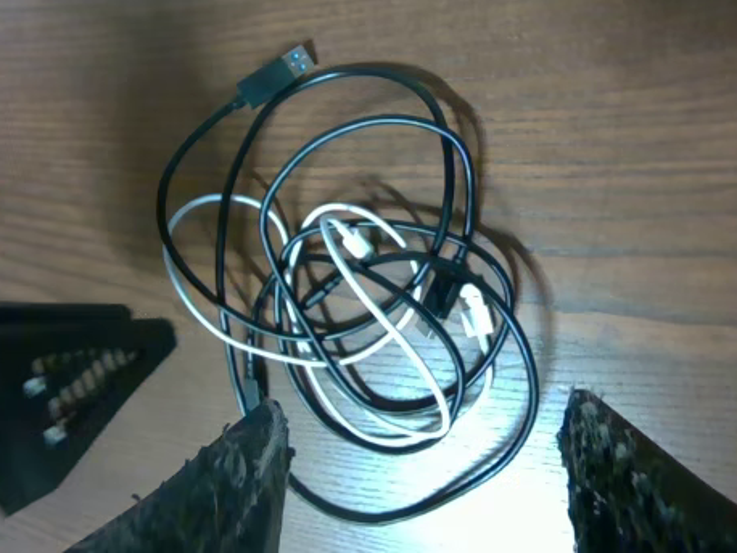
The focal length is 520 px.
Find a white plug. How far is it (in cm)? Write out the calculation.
Location: (475, 317)
Opposite edges: (470, 285), (479, 335)
Size in pixels = sqrt((479 - 470)^2 + (335 - 285)^2) = 51 px
Actual size ≈ 2.6 cm
Depth = focal length * actual size / size in pixels = 520 * 2.6 / 51 = 26.5 cm
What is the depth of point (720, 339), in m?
0.23
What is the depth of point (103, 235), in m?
0.33
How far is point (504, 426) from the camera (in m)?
0.26
